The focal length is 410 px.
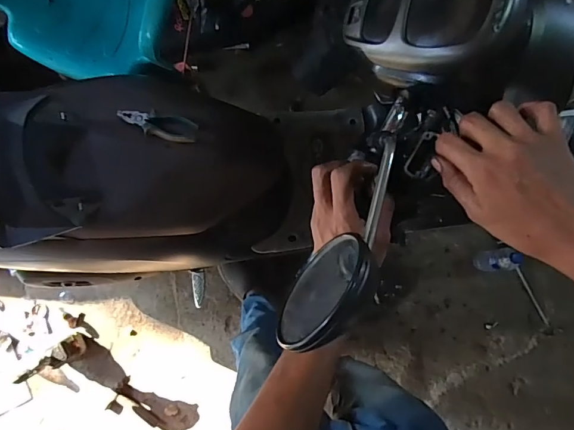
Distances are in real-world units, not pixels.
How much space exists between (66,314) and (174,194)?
904mm

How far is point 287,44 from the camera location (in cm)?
145.3

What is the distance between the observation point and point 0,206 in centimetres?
63.7

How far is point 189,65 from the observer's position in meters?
1.404

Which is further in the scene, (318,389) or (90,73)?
(90,73)

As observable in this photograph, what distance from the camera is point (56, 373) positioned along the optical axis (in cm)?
146.8

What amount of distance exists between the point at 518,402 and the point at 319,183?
4.370 ft

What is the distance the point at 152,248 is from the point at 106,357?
2.673ft

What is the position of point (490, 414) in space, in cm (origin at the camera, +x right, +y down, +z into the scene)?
(64.6, 63.8, 136.5)

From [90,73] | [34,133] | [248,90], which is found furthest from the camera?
[248,90]

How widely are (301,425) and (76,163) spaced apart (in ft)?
2.026

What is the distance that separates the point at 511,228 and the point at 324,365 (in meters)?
0.204

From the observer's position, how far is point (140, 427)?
4.797 ft

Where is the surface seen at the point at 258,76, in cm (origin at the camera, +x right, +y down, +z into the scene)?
(-11.3, -53.0, 155.6)

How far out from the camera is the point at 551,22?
19.80 inches

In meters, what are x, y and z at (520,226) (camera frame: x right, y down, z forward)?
(0.193, 0.009, 0.352)

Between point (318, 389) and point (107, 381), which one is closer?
point (318, 389)

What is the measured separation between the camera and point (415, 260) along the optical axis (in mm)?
1442

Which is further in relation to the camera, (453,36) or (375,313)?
(375,313)

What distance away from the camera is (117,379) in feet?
4.861

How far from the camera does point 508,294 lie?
144.6 cm

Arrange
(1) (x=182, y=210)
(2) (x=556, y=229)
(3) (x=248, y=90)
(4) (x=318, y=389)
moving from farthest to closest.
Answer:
(3) (x=248, y=90) → (1) (x=182, y=210) → (4) (x=318, y=389) → (2) (x=556, y=229)

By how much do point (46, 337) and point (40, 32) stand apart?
105.9cm
